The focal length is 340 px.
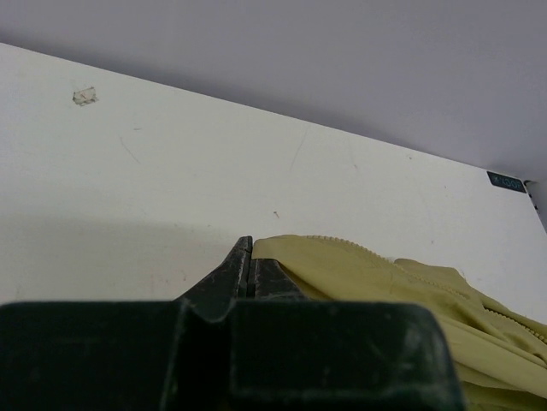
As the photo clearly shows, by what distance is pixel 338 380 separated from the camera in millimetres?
30

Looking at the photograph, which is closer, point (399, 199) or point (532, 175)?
point (399, 199)

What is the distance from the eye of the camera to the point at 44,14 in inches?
13.90

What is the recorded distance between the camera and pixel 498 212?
0.615 meters

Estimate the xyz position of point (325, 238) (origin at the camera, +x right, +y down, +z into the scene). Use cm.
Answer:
(7.3, 3.7, 42.2)

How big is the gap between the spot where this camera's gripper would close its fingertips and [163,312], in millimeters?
113

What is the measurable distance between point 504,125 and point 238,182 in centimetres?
46.2

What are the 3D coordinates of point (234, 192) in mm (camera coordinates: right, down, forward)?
(-39, -20, 411)

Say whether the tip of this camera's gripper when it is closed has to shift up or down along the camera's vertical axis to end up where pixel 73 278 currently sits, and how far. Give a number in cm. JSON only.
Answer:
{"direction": "down", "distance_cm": 4.7}

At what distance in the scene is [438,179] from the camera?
23.10 inches

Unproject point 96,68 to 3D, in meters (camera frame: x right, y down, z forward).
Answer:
(-0.209, -0.172, 0.407)

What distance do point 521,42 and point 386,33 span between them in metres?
0.172

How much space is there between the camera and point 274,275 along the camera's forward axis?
0.101 meters

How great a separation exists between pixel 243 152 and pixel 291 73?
4.78 inches

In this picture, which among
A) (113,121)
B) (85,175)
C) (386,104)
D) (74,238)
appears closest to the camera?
(74,238)

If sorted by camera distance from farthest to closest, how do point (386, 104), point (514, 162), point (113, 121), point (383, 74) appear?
1. point (514, 162)
2. point (386, 104)
3. point (383, 74)
4. point (113, 121)

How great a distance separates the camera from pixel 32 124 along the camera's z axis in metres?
0.348

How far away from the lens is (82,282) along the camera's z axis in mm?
305

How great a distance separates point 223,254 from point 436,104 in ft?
1.270

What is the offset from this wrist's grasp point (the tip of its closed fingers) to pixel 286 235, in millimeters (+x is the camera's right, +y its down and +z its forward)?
(30, 15, 262)

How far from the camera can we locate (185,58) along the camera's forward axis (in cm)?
41.0

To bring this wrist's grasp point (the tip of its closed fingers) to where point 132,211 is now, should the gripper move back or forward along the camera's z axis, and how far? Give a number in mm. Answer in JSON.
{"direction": "forward", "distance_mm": 202}

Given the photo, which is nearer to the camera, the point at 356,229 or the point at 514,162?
the point at 356,229

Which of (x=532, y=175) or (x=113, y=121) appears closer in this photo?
(x=113, y=121)

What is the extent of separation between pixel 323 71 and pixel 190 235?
0.883 ft

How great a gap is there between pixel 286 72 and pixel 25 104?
30.2cm

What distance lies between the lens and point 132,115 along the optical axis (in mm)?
400
